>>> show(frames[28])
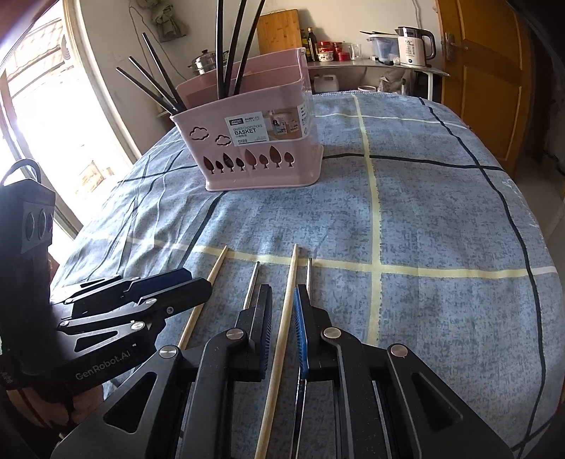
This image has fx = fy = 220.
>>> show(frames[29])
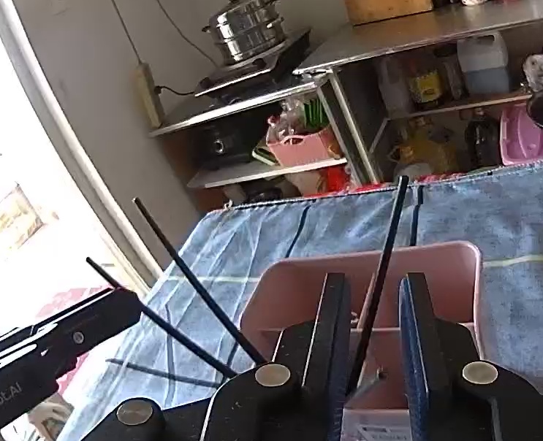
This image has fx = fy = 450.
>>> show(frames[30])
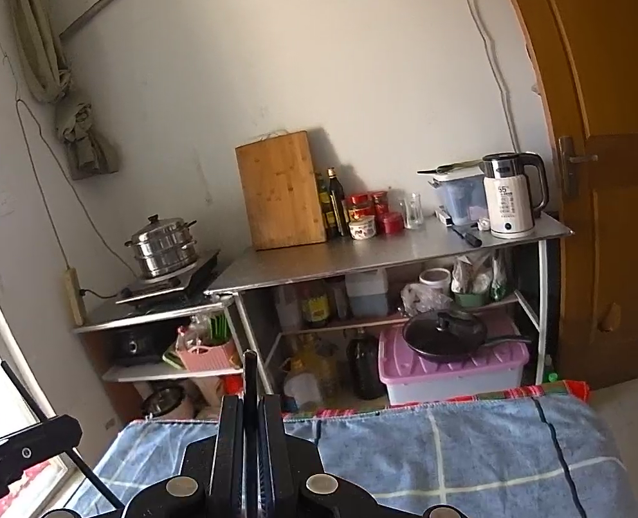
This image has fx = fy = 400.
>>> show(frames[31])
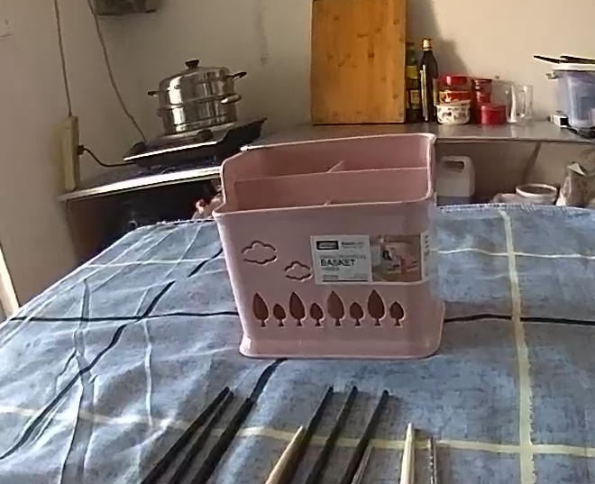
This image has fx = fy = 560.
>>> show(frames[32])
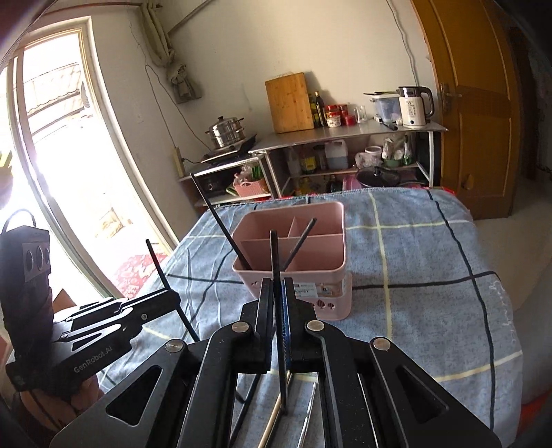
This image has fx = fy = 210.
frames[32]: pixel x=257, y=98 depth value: 142.4 centimeters
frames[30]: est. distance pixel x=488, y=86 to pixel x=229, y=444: 163.4 centimeters
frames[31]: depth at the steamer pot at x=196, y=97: 161.8 centimeters
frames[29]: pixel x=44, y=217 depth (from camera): 388.4 centimeters
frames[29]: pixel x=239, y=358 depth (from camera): 45.0 centimeters
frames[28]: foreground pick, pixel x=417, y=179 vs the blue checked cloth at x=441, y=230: the blue checked cloth at x=441, y=230
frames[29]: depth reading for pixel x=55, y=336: 17.2 centimeters
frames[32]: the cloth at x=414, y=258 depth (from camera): 30.9 centimeters
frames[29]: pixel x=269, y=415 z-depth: 7.6 centimeters
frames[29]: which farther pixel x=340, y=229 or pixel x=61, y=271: pixel x=61, y=271
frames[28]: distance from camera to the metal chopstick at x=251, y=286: 15.9 centimeters
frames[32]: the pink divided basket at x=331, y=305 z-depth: 27.5 centimeters
